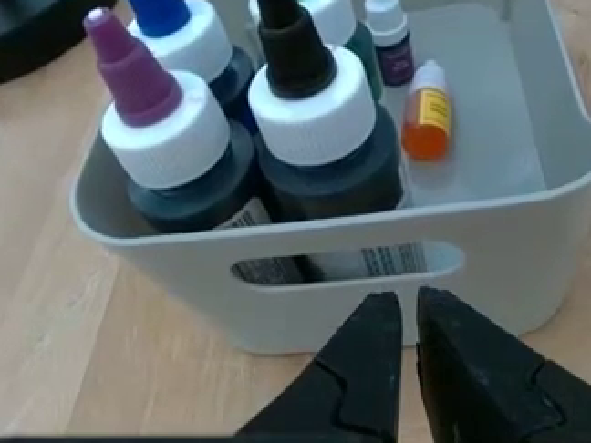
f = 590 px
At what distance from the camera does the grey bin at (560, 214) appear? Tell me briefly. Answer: Roughly 126 mm.
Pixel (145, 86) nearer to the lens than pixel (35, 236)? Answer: Yes
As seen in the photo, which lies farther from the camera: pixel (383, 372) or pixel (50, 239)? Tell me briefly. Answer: Pixel (50, 239) is deeper.
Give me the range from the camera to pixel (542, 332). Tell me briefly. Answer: About 182 mm.
